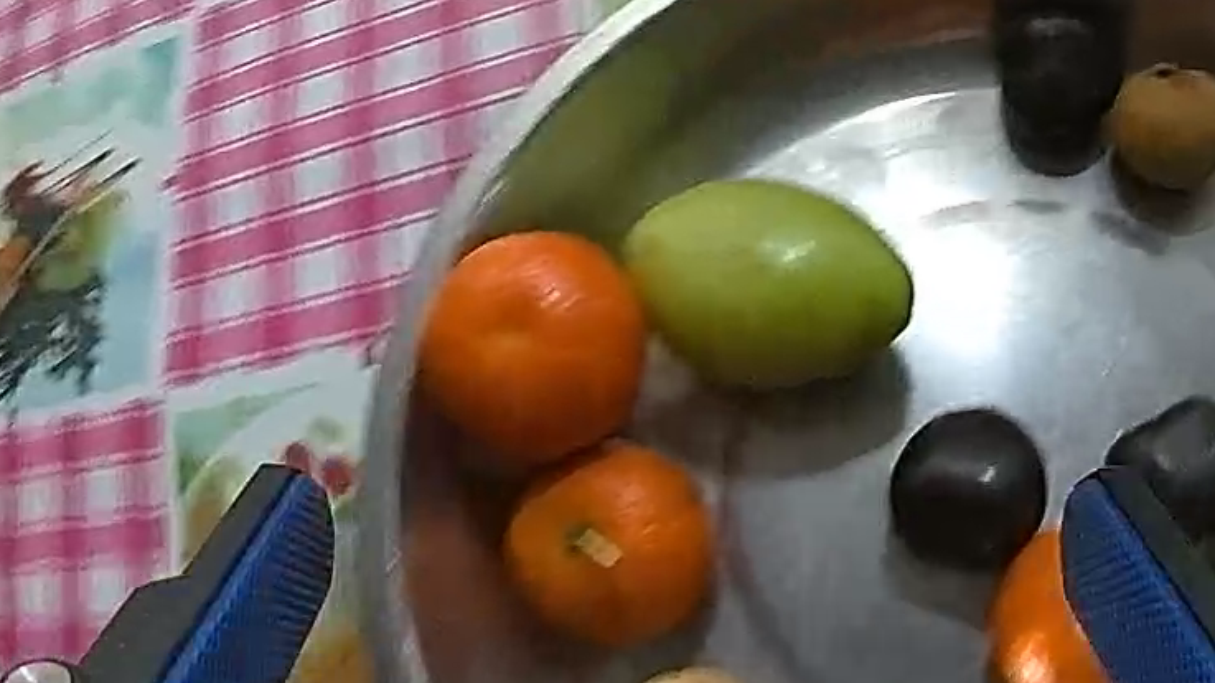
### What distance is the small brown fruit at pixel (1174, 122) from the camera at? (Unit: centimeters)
Roughly 18.1 centimeters

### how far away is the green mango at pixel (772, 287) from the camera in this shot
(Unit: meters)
Roughly 0.169 meters

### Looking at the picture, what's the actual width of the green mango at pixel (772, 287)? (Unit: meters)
Roughly 0.041 meters

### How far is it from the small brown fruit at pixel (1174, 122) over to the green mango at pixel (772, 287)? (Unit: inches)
Roughly 3.4 inches

